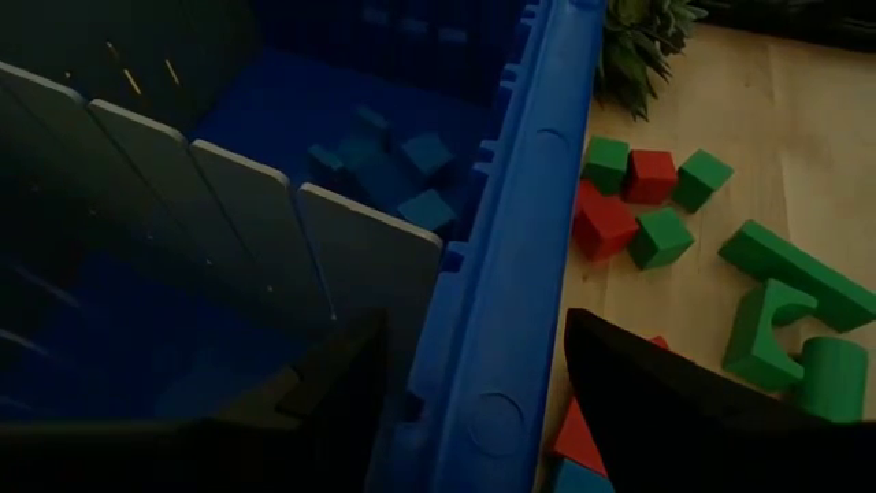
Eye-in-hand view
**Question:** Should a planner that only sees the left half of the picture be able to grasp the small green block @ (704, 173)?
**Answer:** no

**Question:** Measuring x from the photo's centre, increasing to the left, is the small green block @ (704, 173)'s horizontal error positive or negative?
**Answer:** negative

